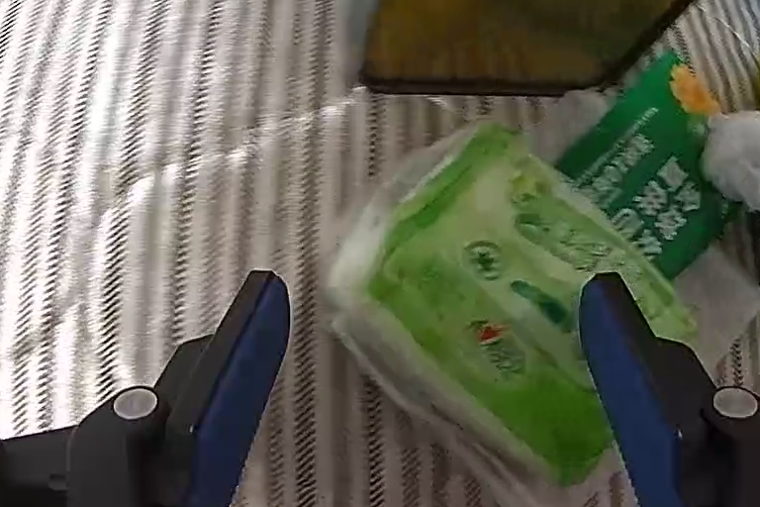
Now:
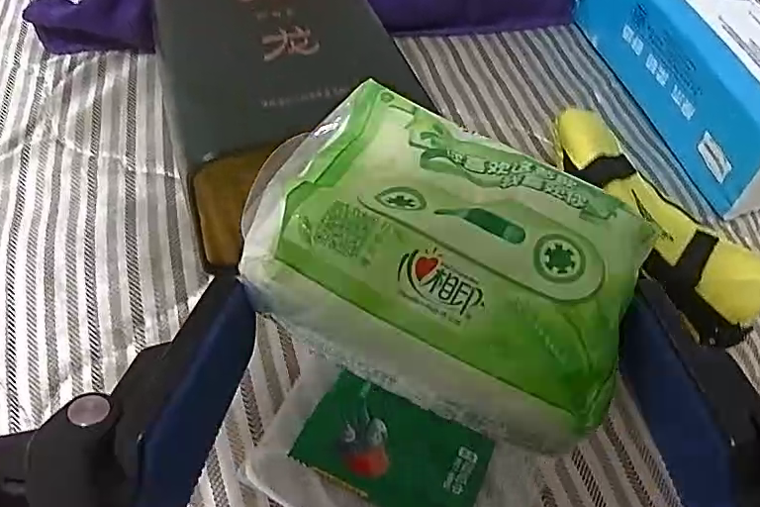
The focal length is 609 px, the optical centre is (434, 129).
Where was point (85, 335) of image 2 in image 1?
[183, 123]
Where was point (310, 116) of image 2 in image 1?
out of view
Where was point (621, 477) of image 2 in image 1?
hidden
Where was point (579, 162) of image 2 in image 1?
out of view
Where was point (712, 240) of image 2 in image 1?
out of view
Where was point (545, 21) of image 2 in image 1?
out of view
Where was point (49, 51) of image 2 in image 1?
out of view
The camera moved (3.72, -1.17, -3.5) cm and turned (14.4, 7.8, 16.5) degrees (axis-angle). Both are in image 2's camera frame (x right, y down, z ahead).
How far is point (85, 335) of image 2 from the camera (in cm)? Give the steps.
Same point in image 1: (183, 123)
Lens distortion: too large to triangulate
Depth ≈ 16.9 cm
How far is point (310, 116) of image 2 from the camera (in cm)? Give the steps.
Same point in image 1: out of view, so can't triangulate
Depth ≈ 17.1 cm
